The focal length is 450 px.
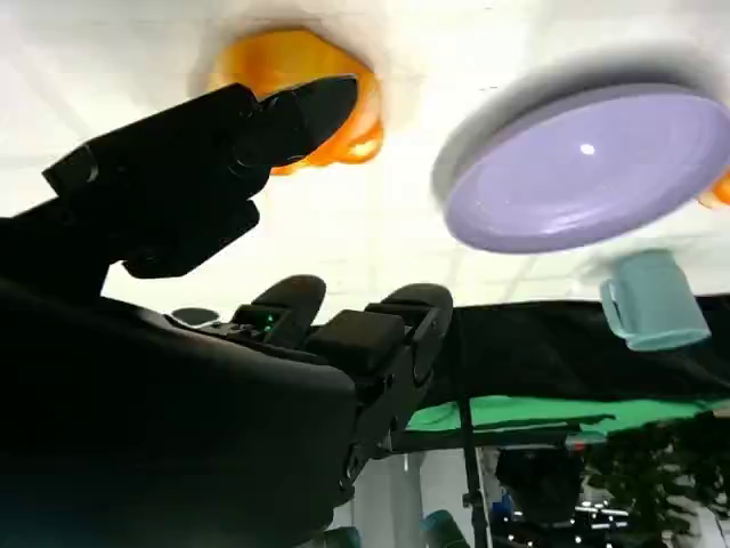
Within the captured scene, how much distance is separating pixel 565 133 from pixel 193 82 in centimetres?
23.0

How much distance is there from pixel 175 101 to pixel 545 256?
0.397m

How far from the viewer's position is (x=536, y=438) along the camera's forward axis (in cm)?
140.6

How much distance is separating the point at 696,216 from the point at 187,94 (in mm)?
449

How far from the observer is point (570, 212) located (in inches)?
15.06

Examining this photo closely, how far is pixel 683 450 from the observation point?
12.398ft

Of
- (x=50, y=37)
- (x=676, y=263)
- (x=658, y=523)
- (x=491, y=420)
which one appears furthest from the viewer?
(x=658, y=523)

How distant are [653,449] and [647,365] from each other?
146.89 inches

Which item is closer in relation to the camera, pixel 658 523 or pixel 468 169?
pixel 468 169

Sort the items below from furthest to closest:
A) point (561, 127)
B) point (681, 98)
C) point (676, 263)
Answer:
point (676, 263), point (561, 127), point (681, 98)

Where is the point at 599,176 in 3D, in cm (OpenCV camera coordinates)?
(18.0, -7.9, 34.1)

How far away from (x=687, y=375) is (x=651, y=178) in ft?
2.773

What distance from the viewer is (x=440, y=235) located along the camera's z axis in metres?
0.425

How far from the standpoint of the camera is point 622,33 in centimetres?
22.6

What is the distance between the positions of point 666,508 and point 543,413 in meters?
3.929

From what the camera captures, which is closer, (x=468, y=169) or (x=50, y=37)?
(x=50, y=37)

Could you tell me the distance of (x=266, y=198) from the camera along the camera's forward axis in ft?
1.136

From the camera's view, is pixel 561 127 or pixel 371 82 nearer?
pixel 371 82

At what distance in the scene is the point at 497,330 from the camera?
0.979m

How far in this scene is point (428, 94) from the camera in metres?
0.256

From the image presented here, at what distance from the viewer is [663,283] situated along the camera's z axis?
47.3 centimetres

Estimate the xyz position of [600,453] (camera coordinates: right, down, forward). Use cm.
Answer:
(215.3, 160.9, 405.9)

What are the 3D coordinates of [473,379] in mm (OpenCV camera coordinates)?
(227, 212, 935)
